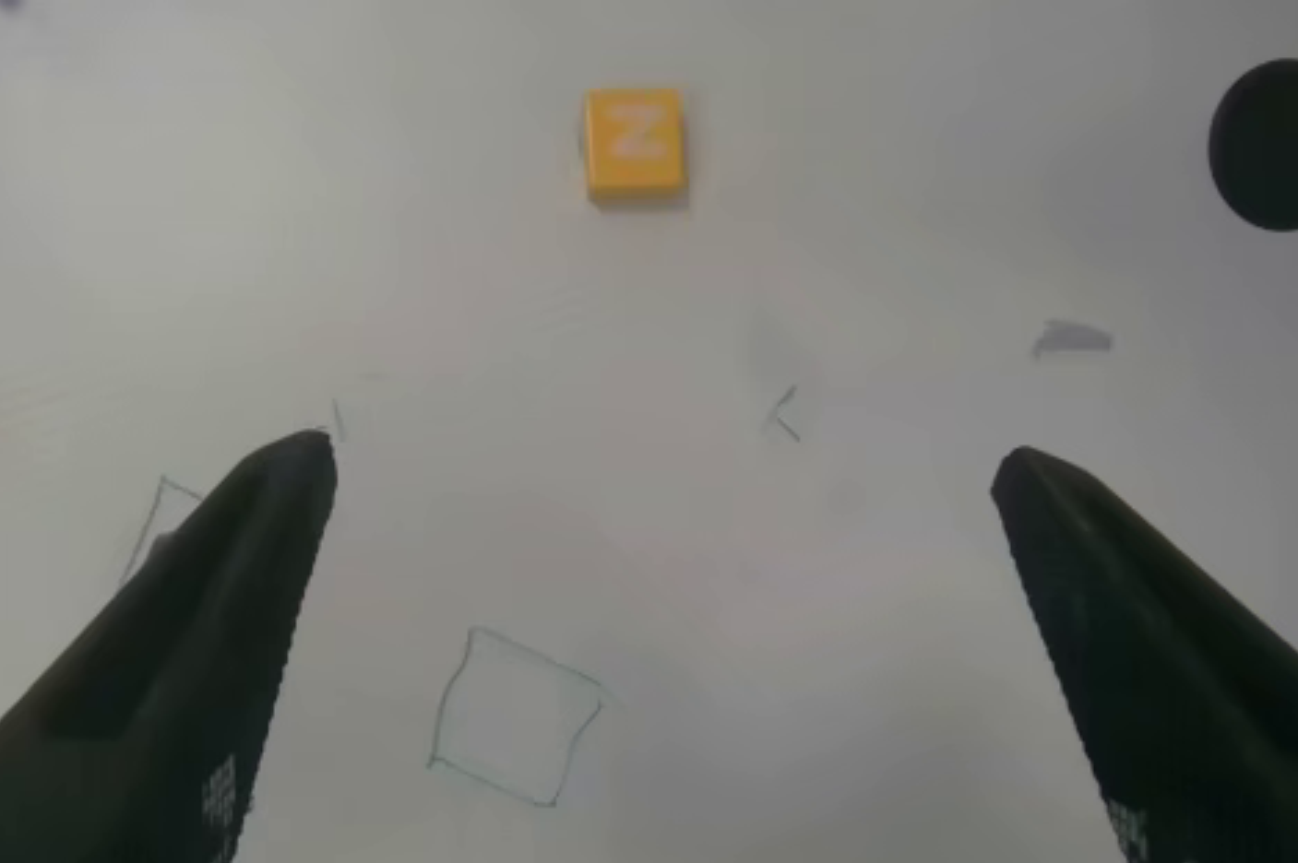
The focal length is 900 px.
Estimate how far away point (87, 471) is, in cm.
28.4
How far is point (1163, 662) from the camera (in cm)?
8.9
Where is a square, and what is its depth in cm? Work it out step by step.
Pixel: (518, 703)
Edge pixels: (488, 785), (541, 654)
Size in the image = √((541 − 488)² + (785 − 654)²) = 141 px
True size ≈ 4.8 cm
Depth = focal length × true size ÷ size in the image = 900 × 4.8 ÷ 141 = 30.6 cm
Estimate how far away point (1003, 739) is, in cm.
32.1
